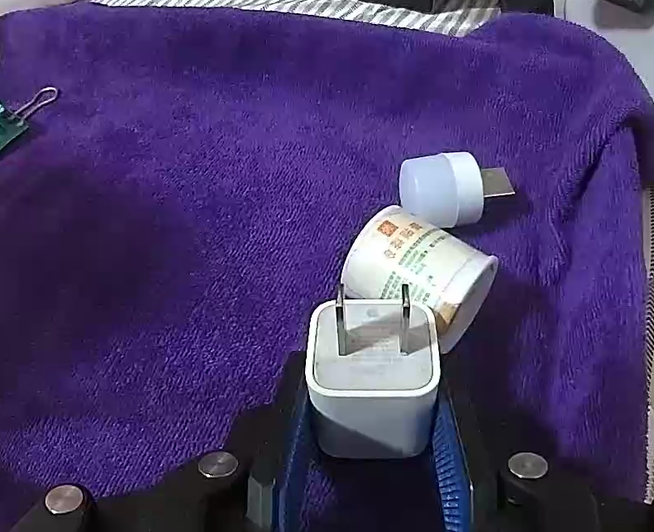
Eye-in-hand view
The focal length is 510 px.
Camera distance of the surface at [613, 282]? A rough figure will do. 11 cm
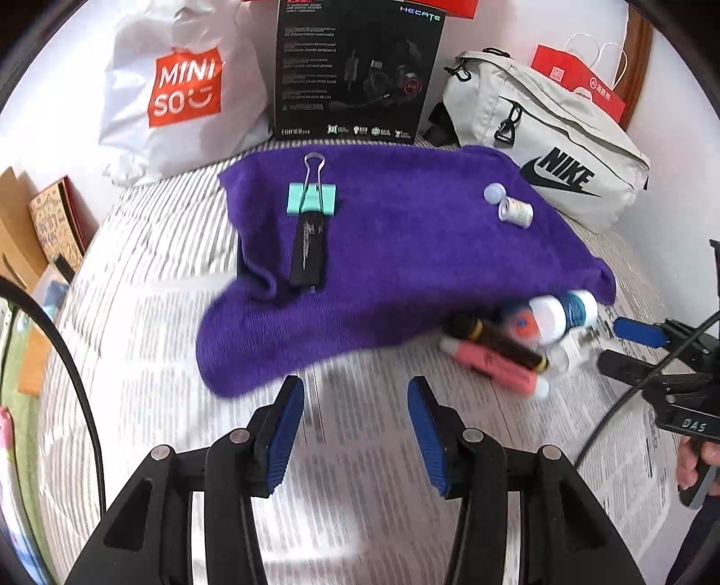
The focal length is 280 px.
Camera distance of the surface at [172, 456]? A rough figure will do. 6 cm
